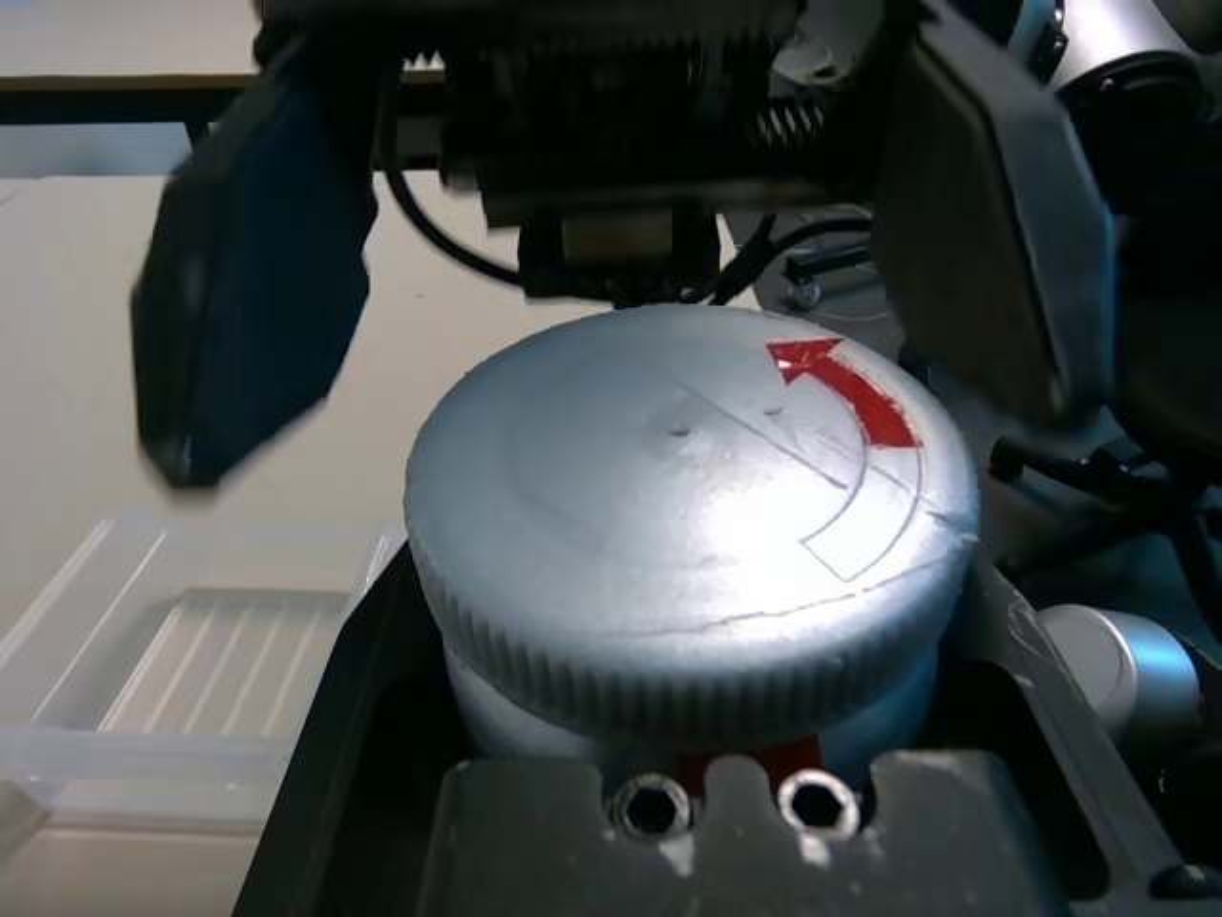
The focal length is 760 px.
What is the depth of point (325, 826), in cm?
7.1
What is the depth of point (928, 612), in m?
0.076
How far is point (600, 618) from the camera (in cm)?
7.5
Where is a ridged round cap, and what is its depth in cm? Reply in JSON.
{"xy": [694, 520], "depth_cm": 8.3}
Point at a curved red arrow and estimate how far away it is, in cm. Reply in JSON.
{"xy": [799, 358], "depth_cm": 10.1}
